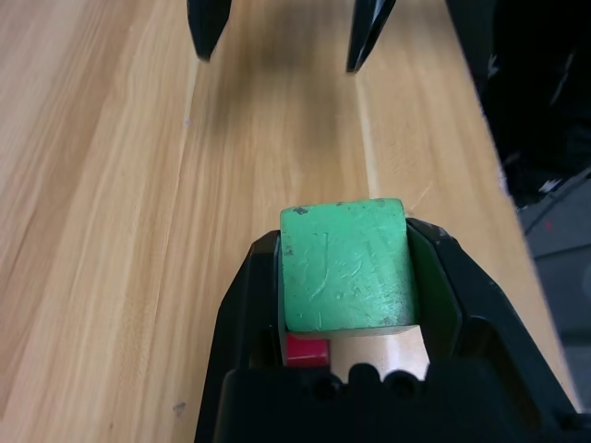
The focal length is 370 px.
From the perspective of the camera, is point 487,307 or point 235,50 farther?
point 235,50

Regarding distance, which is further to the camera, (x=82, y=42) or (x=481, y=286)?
(x=82, y=42)

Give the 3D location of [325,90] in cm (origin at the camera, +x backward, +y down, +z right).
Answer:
(-28.7, -10.4, 2.3)

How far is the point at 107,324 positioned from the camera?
8.46 inches

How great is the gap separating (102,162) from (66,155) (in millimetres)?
29

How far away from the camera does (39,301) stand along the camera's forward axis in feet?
0.73

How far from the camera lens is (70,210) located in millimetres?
251

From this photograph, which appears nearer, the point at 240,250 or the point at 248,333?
the point at 248,333

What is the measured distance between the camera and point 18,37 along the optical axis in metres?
0.32

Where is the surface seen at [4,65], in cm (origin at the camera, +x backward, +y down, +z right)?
(-30.4, -13.3, -24.5)

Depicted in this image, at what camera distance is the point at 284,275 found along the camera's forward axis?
4.69 inches

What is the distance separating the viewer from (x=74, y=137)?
275 mm

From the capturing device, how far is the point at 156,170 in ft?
0.86

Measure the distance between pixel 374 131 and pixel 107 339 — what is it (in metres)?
0.22

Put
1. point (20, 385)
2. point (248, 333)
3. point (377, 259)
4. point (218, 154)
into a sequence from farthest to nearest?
point (218, 154) → point (20, 385) → point (377, 259) → point (248, 333)

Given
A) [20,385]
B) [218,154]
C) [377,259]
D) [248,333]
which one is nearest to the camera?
[248,333]

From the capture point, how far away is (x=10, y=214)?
251 mm

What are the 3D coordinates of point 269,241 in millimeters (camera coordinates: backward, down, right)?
(-119, 6, -9)

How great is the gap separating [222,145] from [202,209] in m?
0.05

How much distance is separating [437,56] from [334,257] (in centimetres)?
25.5

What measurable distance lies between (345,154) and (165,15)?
22.5cm

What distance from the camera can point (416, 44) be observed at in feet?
1.00

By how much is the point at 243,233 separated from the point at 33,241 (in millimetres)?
141
